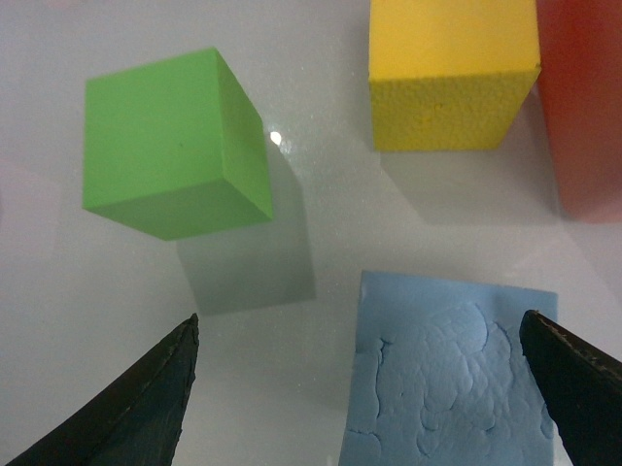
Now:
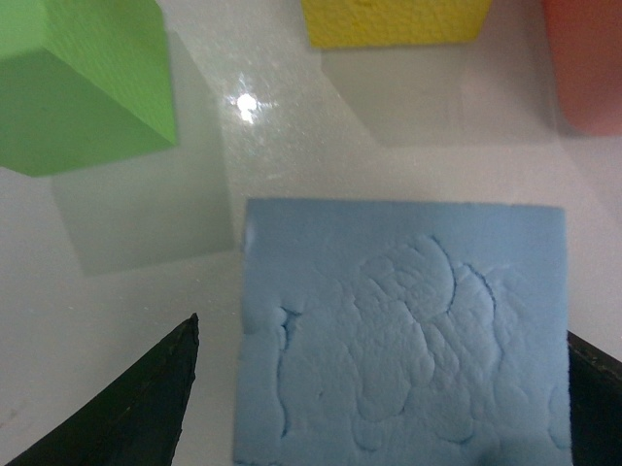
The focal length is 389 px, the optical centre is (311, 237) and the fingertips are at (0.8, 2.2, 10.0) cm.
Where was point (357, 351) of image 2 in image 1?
[426, 369]
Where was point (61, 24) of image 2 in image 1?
[229, 160]
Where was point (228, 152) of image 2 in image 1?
[311, 226]
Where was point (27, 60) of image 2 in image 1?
[207, 185]
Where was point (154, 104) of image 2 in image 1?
[262, 193]
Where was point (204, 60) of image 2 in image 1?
[292, 156]
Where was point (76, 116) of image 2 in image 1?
[217, 208]
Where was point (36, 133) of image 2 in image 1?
[188, 218]
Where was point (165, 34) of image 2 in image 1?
[263, 136]
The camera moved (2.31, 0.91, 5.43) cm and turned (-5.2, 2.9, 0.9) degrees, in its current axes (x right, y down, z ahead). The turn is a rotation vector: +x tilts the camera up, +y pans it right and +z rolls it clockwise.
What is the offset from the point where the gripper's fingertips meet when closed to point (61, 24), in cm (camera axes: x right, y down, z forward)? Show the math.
Same point in image 1: (229, 160)
Lens distortion: small
With the camera's turn undone = (229, 160) rotated by (5.2, -2.9, -0.9) degrees = (205, 123)
Parallax in x = 205 - 61 = 144 px
Pixels from centre = 205 - 311 = -106 px
Depth = (focal length × move right - pixels from centre × move ahead) / parallax = (389 × 2.31 - (-106) × 5.43) / 144 = (898.59 - (-575.58)) / 144 = 1474.17 / 144 = 10.2 cm
Right of the camera = (x - centre x) × depth / focal length = (61 - 311) × 10.2 / 389 = -6.6 cm
Down from the camera = (y - centre y) × depth / focal length = (24 - 237) × 10.2 / 389 = -5.6 cm
From the fingertips = (right, down, depth) - fingertips = (-6.6, -5.6, 10.2) - (0.8, 2.2, 10.0) = (-7.4, -7.8, 0.2) cm
Would the fingertips close on that exact spot? no
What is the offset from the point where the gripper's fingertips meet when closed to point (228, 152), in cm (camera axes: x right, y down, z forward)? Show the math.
Same point in image 1: (311, 226)
Lens distortion: small
With the camera's turn undone = (311, 226) rotated by (5.2, -2.9, -0.9) degrees = (291, 191)
Parallax in x = 291 - 228 = 63 px
Pixels from centre = 291 - 311 = -20 px
Depth = (focal length × move right - pixels from centre × move ahead) / parallax = (389 × 2.31 - (-20) × 5.43) / 63 = (898.59 - (-108.6)) / 63 = 1007.19 / 63 = 16.0 cm
Right of the camera = (x - centre x) × depth / focal length = (228 - 311) × 16.0 / 389 = -3.4 cm
Down from the camera = (y - centre y) × depth / focal length = (152 - 237) × 16.0 / 389 = -3.5 cm
From the fingertips = (right, down, depth) - fingertips = (-3.4, -3.5, 16.0) - (0.8, 2.2, 10.0) = (-4.2, -5.7, 6.0) cm
Would the fingertips close on that exact spot? no
